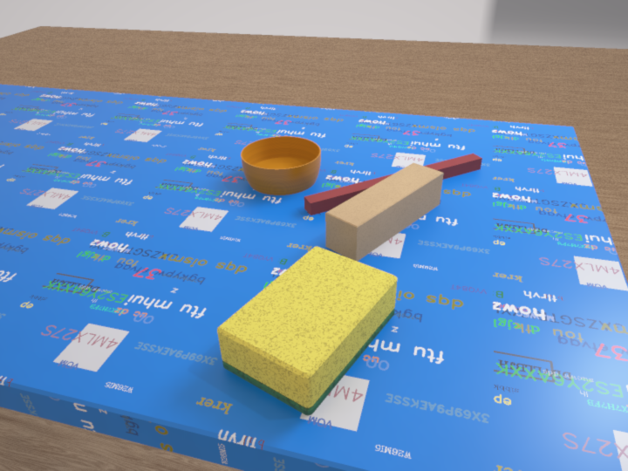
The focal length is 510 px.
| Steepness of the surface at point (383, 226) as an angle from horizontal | 90° |
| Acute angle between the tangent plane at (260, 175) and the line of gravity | 3° |
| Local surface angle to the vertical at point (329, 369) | 0° |
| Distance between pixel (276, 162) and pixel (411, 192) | 18.1 cm |
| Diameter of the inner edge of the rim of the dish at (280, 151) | 8.2 cm |
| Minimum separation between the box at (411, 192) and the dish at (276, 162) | 8.1 cm |
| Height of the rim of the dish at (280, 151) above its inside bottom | 2.4 cm |
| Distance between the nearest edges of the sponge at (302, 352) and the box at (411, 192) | 3.7 cm |
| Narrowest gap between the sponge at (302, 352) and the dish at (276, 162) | 14.0 cm |
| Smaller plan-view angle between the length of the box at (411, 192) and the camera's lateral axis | 46° |
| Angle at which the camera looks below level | 33° |
